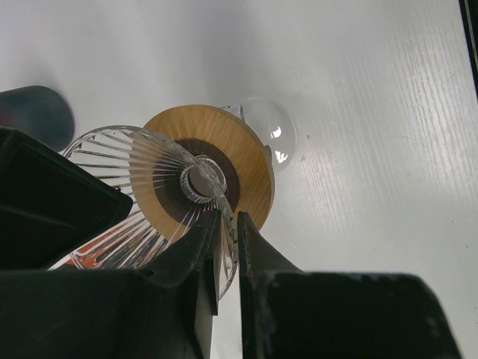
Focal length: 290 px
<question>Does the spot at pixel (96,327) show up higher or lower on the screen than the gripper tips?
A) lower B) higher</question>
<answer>A)</answer>
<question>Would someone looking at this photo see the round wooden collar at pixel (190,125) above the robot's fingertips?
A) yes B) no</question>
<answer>A)</answer>
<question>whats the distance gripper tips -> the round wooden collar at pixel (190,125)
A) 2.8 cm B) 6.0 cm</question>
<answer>B)</answer>
